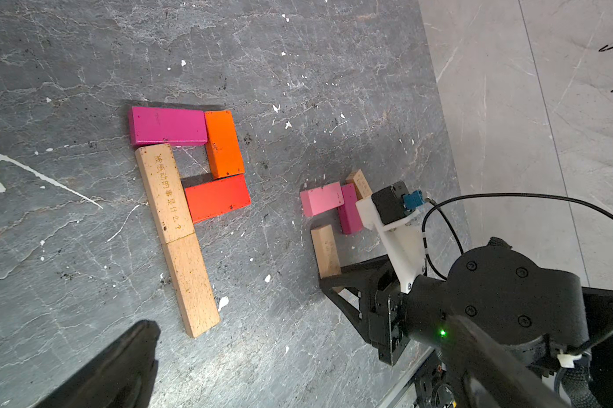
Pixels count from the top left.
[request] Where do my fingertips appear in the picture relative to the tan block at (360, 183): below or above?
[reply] below
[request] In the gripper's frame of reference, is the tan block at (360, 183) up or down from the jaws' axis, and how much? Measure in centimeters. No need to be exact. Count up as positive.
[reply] -11
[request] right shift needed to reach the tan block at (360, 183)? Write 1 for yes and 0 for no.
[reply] 1
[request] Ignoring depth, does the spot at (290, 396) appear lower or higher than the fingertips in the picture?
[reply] lower
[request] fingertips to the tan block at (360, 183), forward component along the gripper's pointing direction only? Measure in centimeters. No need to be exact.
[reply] 30
